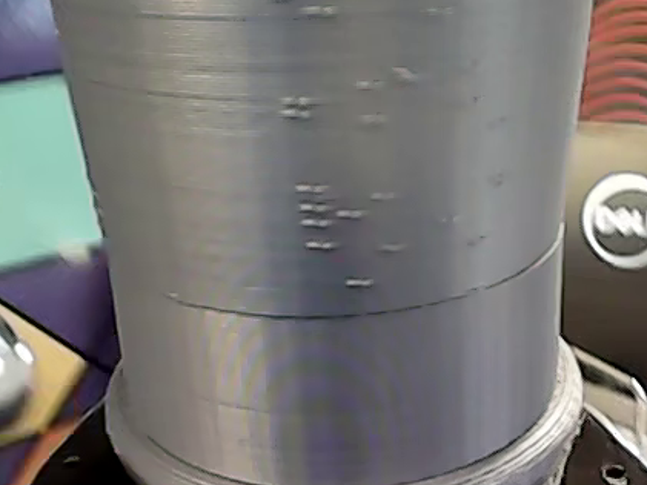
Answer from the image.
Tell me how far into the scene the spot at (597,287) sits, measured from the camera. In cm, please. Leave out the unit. 61
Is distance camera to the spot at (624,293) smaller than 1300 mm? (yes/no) yes
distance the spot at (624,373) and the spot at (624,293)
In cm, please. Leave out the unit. 5
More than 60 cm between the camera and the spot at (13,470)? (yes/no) no
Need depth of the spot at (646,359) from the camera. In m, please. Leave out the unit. 0.60
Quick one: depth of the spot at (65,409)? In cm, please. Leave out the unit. 31
